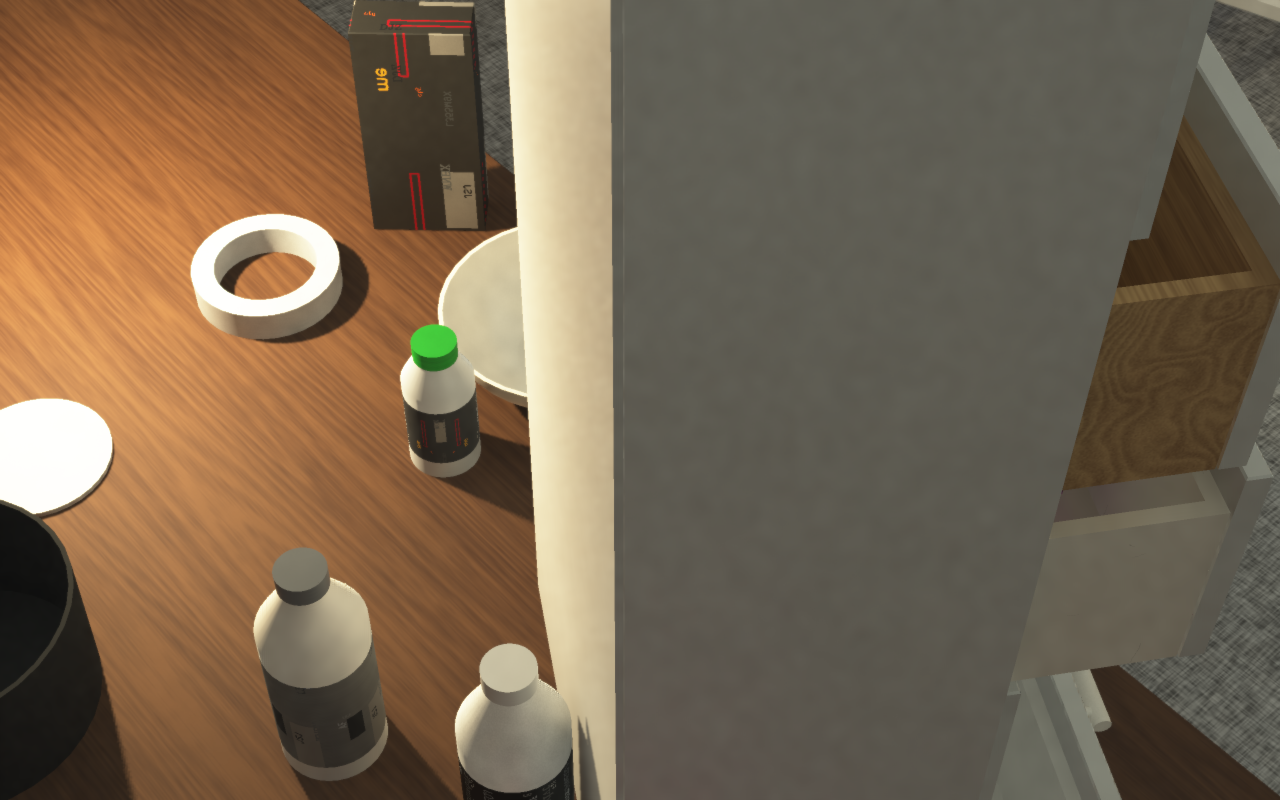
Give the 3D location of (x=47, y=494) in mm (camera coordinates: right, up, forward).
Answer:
(-399, -64, 1272)

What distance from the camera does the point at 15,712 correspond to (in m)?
1.074

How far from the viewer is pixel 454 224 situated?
57.04 inches

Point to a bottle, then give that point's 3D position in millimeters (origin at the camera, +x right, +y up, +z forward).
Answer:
(514,733), at (-65, -174, 984)

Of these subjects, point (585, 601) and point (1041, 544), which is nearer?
point (1041, 544)

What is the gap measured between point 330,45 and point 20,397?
44.1cm

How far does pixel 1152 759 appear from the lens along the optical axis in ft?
3.752

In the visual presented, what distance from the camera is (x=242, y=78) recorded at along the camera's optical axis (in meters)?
1.578

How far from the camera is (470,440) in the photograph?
1276 mm

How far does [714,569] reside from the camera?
2.400 feet

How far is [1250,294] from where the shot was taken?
68.3cm

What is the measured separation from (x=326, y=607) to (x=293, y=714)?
0.082 meters

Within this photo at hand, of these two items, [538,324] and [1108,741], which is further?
[1108,741]

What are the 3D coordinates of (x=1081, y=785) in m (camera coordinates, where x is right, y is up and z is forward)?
(0.233, -0.204, 0.998)

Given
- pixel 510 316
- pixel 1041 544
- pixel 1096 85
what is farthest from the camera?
pixel 510 316

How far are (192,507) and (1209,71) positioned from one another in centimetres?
77.8

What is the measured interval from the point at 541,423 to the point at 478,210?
46.1 centimetres

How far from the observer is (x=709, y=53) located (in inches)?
21.47
